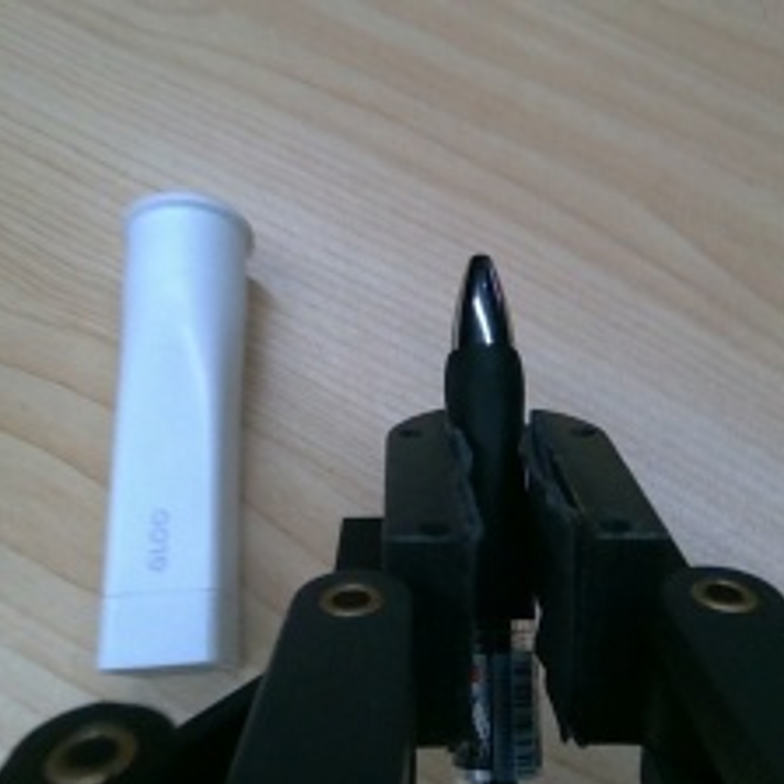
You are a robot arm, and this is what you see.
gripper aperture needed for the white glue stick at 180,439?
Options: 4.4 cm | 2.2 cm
2.2 cm

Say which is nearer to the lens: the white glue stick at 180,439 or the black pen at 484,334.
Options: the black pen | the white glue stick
the black pen

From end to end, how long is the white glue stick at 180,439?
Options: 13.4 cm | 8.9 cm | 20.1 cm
8.9 cm

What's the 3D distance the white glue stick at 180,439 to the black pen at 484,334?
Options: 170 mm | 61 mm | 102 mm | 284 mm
61 mm

